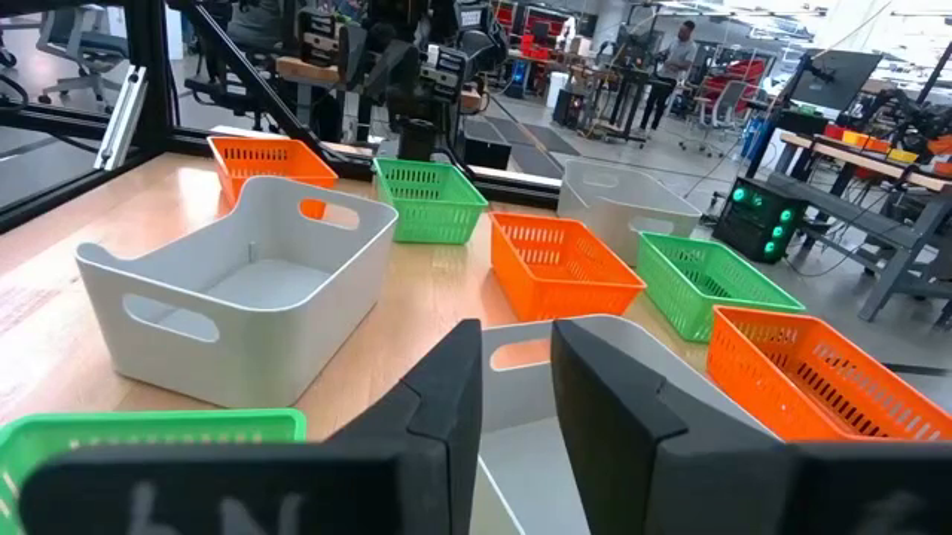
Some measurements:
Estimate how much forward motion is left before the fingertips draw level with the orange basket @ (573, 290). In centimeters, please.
The along-axis distance from the fingertips to the orange basket @ (573, 290) works out to 28.4cm.
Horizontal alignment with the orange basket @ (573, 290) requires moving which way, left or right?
In the photo, the orange basket @ (573, 290) is found to the right of the gripper.
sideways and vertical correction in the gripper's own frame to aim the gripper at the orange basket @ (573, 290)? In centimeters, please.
In the gripper's own frame, pointing the fingers straight at the orange basket @ (573, 290) calls for a shift of 7.2cm to the right and 10.7cm down.
